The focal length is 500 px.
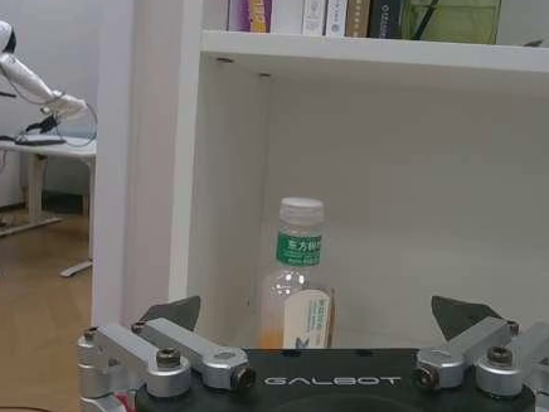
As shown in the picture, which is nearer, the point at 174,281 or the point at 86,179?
the point at 174,281

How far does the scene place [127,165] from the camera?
2.368 ft

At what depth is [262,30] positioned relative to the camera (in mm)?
463

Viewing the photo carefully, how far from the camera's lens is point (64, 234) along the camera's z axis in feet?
12.155

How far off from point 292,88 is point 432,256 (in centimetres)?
28.1

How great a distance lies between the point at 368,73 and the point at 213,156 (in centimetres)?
17.0

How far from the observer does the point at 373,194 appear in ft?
2.087

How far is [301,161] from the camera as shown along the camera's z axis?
2.143 feet

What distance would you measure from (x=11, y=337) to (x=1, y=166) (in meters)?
2.179

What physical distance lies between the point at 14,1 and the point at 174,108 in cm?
416.2

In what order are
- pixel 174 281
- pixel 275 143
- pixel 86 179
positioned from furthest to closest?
pixel 86 179 → pixel 275 143 → pixel 174 281

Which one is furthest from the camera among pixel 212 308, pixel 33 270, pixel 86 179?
pixel 86 179

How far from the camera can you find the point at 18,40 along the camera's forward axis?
4.088 meters

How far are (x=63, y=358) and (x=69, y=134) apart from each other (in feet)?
5.171

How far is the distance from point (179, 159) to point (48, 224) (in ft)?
12.783

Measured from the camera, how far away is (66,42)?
4.590 m

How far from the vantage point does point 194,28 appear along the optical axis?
1.368ft

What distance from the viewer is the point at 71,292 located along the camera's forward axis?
2662mm

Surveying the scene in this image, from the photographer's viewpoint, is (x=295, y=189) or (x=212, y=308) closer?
(x=212, y=308)

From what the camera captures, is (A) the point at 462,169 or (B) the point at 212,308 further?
(A) the point at 462,169

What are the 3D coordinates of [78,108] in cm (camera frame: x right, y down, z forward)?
(-111.7, -55.6, 284.5)

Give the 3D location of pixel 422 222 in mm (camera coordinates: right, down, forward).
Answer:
(188, 21, 626)

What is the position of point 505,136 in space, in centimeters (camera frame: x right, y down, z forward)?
(27.9, -8.4, 58.6)
